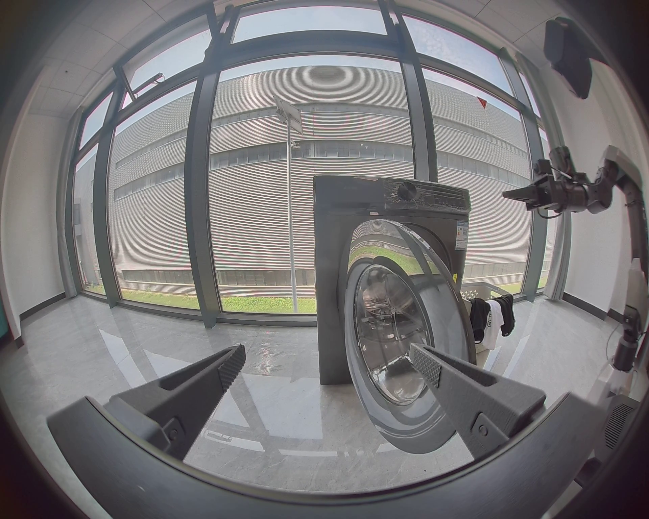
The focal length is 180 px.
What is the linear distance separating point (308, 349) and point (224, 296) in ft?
2.489

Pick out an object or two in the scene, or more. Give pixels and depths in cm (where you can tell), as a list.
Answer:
- laundry basket [481,292]: 88.7 cm
- open door [406,338]

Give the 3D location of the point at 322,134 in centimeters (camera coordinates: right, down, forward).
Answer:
(-0.7, -80.0, 98.2)

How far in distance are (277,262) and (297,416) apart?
887mm

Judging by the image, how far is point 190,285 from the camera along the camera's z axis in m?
1.170

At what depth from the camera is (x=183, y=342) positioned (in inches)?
35.12

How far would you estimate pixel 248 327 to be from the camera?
1.138m

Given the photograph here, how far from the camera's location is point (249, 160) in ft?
3.351

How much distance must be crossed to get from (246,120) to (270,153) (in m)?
0.332

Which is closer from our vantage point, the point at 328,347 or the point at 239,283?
the point at 328,347

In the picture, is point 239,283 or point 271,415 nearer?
point 271,415

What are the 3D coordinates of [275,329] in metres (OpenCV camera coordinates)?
(-0.323, 0.479, 1.119)

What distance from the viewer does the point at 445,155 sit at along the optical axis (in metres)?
0.966

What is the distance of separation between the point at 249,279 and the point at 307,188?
0.737 m

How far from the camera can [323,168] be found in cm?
103.1

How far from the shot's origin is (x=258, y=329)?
3.675 feet

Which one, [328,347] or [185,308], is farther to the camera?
[185,308]

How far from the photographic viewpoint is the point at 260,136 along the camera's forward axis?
98.5 cm
